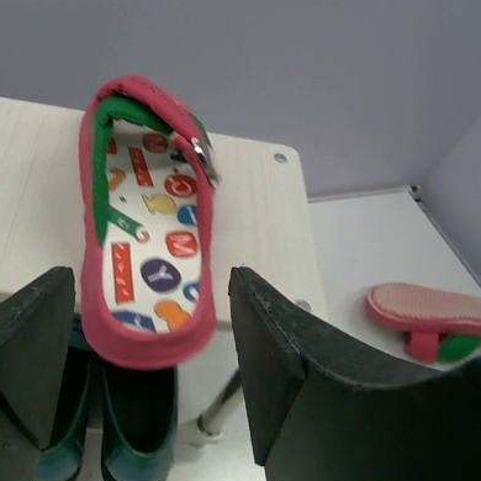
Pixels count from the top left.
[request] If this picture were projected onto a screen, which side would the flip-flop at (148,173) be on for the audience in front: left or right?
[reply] left
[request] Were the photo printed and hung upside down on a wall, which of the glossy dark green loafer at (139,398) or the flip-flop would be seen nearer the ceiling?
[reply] the glossy dark green loafer
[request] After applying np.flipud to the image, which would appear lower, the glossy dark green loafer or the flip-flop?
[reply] the flip-flop
